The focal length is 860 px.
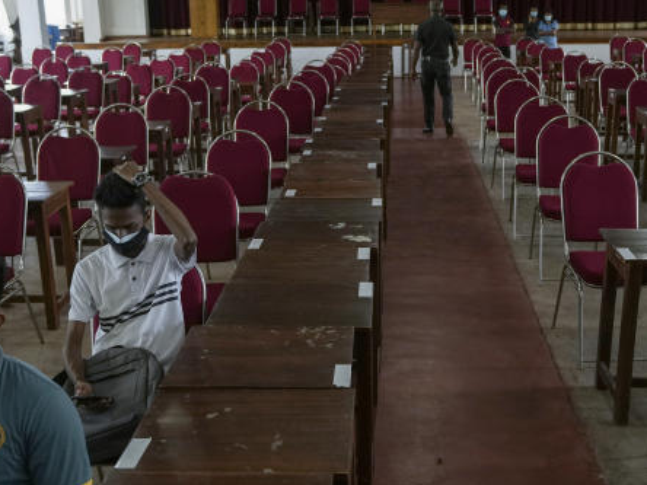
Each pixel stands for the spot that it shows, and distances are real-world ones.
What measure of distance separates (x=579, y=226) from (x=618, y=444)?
1.42 metres

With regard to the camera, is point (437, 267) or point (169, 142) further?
point (169, 142)

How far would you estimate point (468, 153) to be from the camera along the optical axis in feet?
32.7

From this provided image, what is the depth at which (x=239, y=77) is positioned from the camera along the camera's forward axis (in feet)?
39.0

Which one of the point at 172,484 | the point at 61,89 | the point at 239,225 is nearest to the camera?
the point at 172,484

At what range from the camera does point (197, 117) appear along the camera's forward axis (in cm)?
931

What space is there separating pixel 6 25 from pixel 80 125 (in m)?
10.2

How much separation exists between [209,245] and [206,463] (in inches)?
102

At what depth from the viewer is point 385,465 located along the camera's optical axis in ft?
11.9

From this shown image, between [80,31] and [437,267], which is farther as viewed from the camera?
[80,31]

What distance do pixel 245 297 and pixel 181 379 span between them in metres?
0.74

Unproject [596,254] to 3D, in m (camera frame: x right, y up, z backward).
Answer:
(1.46, -0.06, -4.54)

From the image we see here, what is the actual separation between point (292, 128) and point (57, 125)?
2.75 metres

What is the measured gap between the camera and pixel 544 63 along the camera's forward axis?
13645 millimetres

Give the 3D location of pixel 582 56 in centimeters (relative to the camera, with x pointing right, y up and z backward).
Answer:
(380, 274, -1242)

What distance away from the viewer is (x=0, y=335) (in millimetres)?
5145

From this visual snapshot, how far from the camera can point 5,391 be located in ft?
6.85

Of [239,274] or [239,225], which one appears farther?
[239,225]

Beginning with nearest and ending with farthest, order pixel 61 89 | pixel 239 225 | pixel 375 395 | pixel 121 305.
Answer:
pixel 121 305
pixel 375 395
pixel 239 225
pixel 61 89

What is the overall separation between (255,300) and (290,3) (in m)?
19.0

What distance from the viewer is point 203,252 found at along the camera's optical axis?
465 cm

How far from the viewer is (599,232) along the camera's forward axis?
15.4 feet

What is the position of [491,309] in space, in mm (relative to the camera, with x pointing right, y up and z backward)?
(1039, -412, -5260)
